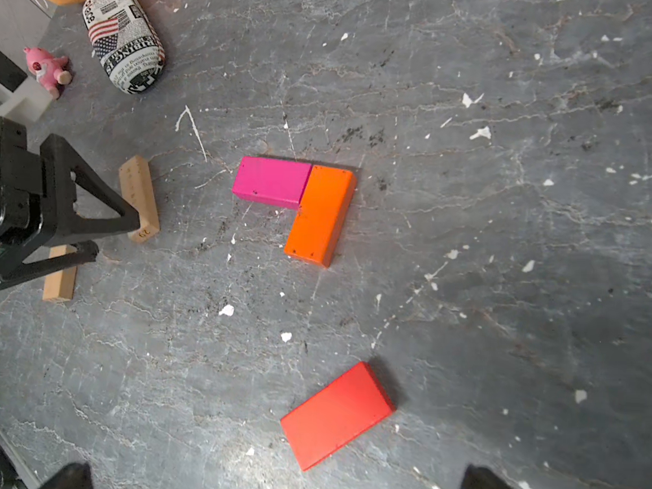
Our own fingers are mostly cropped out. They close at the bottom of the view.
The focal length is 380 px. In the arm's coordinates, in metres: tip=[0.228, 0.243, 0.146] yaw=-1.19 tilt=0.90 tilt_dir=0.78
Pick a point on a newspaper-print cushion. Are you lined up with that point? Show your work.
Newspaper-print cushion: at (124, 47)
Where the gripper would land, going straight down: (390, 445)
Error right in the picture ≈ -0.222 m
Error up in the picture ≈ 0.331 m
Picture right, in the arm's axes = (cos(yaw), sin(yaw)) = (cos(-1.19), sin(-1.19)) = (0.372, -0.928)
Picture up, in the arm's axes = (-sin(yaw), cos(yaw)) = (0.928, 0.372)
Move = error right * picture right + error up * picture up = -0.222 * (0.372, -0.928) + 0.331 * (0.928, 0.372) = (0.225, 0.329) m
Target = tip + move = (0.228, 0.243) + (0.225, 0.329) = (0.453, 0.572) m
Length of the move = sqrt(0.225^2 + 0.329^2) = 0.399 m
Lined up (within 0.02 m)? 0.399 >= 0.02, so no
